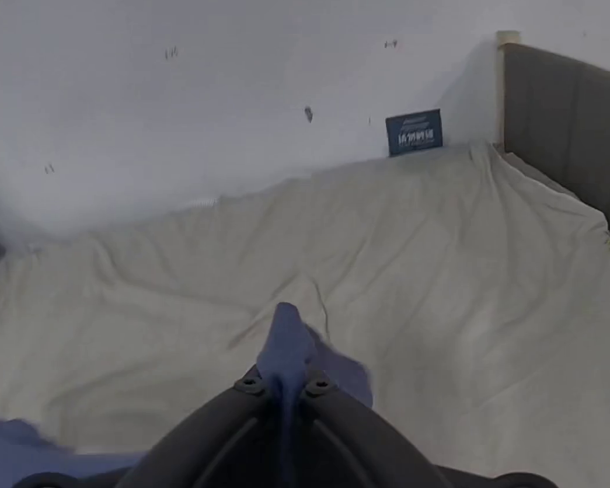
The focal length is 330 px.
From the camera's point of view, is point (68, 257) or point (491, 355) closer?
point (491, 355)

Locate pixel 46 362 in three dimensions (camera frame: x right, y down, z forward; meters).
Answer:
(-0.550, 0.269, 0.545)

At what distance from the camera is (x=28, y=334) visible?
62.6 centimetres

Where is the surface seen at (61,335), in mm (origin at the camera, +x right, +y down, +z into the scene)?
(-553, 221, 610)

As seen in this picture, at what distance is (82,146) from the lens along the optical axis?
3.092 ft

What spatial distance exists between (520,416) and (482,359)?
10.0 centimetres

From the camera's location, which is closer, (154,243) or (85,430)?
(85,430)

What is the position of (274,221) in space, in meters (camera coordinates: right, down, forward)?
(-0.075, -0.054, 0.804)

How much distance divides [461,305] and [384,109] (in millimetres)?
658

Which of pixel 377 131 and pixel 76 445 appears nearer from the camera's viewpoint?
pixel 76 445

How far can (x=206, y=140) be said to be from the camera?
3.142ft

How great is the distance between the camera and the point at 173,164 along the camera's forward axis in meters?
1.003

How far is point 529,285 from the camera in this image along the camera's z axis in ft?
1.491

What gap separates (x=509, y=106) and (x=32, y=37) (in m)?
1.487

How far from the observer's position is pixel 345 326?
510 millimetres

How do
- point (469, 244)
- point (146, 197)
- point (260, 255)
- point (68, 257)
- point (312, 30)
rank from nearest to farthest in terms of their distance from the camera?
point (469, 244)
point (260, 255)
point (312, 30)
point (68, 257)
point (146, 197)

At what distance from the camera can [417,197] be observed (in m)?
0.746

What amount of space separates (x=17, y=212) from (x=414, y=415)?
161.7 cm

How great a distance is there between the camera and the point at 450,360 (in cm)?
41.8

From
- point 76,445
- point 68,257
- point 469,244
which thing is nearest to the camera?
point 76,445

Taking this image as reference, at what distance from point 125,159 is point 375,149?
0.823m

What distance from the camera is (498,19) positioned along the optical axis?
0.727 meters

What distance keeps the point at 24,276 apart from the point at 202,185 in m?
0.717
